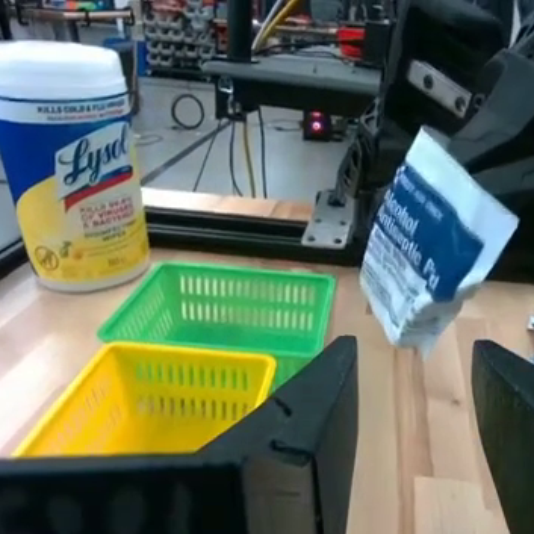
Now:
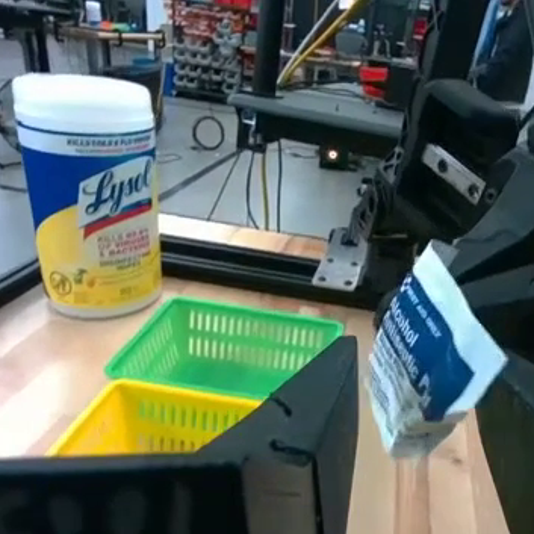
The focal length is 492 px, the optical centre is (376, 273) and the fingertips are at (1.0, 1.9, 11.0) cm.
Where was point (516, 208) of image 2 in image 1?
[506, 108]
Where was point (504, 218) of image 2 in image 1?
[494, 119]
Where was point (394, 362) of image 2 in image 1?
[393, 255]
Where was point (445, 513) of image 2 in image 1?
[446, 448]
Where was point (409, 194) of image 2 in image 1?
[394, 115]
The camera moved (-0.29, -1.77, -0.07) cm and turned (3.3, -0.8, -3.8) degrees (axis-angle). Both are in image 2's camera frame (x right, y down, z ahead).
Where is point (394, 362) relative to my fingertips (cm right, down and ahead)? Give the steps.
Match in image 1: (393, 255)
Lens distortion: small
With the camera's turn undone = (393, 255) rotated by (-3.3, 0.8, 3.8) degrees = (400, 285)
Disparity in y = 285 - 362 = -77 px
Pixels from centre = 285 - 273 = 12 px
Depth = (focal length · move down - pixels from centre · move ahead) / disparity = (492 · (-1.77) - 12 · (-0.07)) / (-77) = (-870.84 - (-0.84)) / (-77) = -870 / (-77) = 11.3 cm
Right of the camera = (x - centre x) · depth / focal length = (394 - 376) · 11.3 / 492 = 0.4 cm
Down from the camera = (y - centre y) · depth / focal length = (362 - 273) · 11.3 / 492 = 2.0 cm
From the fingertips = (right, down, depth) - fingertips = (0.4, 2.0, 11.3) - (1.0, 1.9, 11.0) = (-0.6, 0.1, 0.3) cm
Between the fingers? yes
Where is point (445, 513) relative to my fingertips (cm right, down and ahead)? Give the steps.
Match in image 1: (446, 448)
Lens distortion: small, but the point shifts too little to triangulate reliably
Estimated depth ≈ 33.0 cm
Right of the camera = (x - centre x) · depth / focal length = (445 - 376) · 33.0 / 492 = 4.6 cm
Down from the camera = (y - centre y) · depth / focal length = (513 - 273) · 33.0 / 492 = 16.1 cm
From the fingertips = (right, down, depth) - fingertips = (4.6, 16.1, 33.0) - (1.0, 1.9, 11.0) = (3.6, 14.2, 22.0) cm
Between the fingers? no
